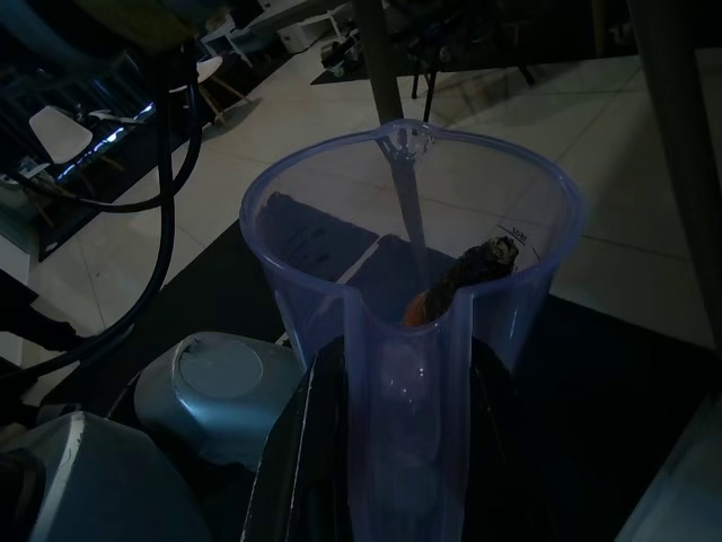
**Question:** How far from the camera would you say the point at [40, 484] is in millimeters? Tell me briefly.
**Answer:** 182 mm from the camera.

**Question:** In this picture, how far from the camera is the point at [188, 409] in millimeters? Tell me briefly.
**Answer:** The depth is 273 mm.

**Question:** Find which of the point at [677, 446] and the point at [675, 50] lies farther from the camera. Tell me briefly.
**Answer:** It's the point at [677, 446].

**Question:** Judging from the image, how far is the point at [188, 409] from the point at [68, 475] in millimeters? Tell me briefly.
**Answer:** Around 89 mm, point to point.

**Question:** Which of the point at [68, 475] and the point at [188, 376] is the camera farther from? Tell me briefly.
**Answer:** It would be the point at [188, 376].

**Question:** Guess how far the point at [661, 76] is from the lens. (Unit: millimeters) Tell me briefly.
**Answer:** 496 mm from the camera.

